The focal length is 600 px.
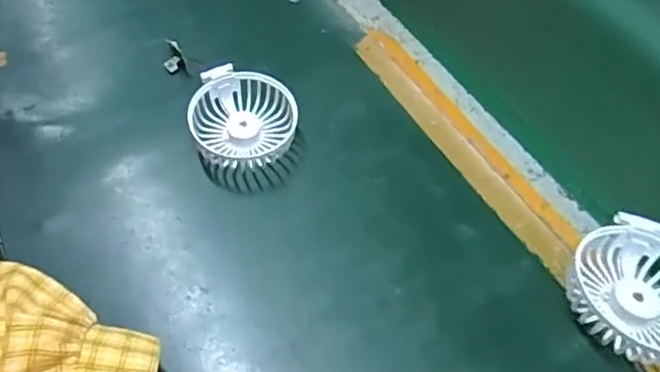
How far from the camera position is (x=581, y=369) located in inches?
16.87

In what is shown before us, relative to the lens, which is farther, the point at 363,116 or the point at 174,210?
the point at 363,116

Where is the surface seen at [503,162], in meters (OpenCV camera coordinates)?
(0.137, -0.022, 0.518)

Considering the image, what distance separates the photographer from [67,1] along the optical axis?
0.587 meters

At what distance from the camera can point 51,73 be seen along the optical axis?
53.4 centimetres

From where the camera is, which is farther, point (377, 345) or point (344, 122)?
point (344, 122)

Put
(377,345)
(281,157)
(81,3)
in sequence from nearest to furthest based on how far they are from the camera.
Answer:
(377,345), (281,157), (81,3)

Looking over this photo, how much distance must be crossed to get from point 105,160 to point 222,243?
0.421ft

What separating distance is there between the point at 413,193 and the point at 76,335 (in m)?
0.271

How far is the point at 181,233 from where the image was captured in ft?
1.527

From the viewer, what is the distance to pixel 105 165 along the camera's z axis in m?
0.489

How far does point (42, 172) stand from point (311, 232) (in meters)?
0.231

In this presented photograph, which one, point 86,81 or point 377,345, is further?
point 86,81

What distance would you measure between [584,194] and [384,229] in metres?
0.207

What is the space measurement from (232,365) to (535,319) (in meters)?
0.208

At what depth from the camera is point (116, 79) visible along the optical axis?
540mm

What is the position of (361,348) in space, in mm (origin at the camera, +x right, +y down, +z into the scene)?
(18, 108, 431)

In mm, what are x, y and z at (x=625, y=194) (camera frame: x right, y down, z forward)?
(250, 4, 568)

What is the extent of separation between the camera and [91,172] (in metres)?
0.485

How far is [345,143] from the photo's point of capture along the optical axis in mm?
520

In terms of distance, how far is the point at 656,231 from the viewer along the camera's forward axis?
1.515 ft

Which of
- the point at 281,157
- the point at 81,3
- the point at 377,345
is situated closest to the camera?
the point at 377,345

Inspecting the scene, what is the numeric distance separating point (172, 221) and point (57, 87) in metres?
0.183
